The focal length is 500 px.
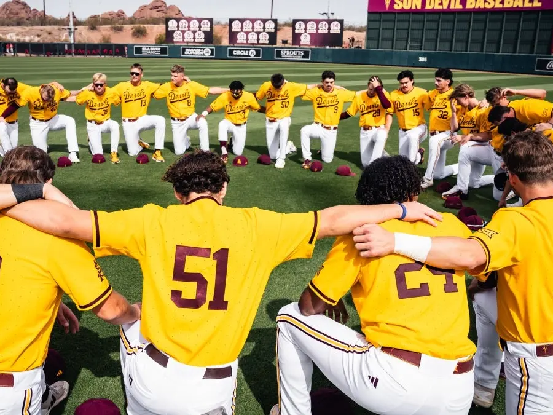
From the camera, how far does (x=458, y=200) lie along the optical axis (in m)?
8.94

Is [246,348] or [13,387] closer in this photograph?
[13,387]

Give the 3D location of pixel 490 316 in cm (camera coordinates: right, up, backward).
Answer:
(159, -81, -384)

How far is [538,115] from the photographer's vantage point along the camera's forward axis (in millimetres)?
8716

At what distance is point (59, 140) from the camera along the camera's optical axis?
13.5m

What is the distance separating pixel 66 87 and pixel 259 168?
1459 cm

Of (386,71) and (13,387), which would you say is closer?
(13,387)

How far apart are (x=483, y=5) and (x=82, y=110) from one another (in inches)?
1207

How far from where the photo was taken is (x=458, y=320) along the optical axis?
3.04 m

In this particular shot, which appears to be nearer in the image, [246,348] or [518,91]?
[246,348]

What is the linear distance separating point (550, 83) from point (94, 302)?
30.9 metres

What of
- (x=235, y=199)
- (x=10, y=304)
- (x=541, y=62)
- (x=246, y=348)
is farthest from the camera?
(x=541, y=62)

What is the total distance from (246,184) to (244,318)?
277 inches

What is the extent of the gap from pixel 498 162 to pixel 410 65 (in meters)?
32.0

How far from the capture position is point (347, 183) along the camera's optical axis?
10.2 m

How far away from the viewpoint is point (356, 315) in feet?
17.2

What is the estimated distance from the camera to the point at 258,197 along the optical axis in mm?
9050

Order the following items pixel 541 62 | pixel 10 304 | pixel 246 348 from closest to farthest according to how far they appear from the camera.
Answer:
pixel 10 304 < pixel 246 348 < pixel 541 62

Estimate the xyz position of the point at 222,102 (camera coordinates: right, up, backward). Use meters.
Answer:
(-1.33, 2.57, -12.24)

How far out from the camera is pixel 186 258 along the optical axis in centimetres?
280

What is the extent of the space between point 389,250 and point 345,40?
3261 inches

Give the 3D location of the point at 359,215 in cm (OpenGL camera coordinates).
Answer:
(50, -5, -305)

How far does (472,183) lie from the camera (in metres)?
10.0
